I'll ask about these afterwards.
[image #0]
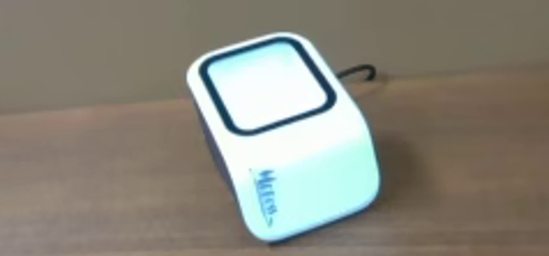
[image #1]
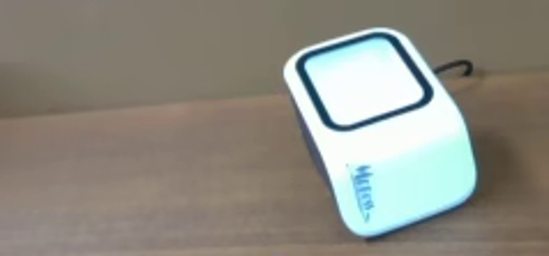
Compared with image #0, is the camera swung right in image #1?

no

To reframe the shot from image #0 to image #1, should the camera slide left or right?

left

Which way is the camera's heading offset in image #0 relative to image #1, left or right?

right

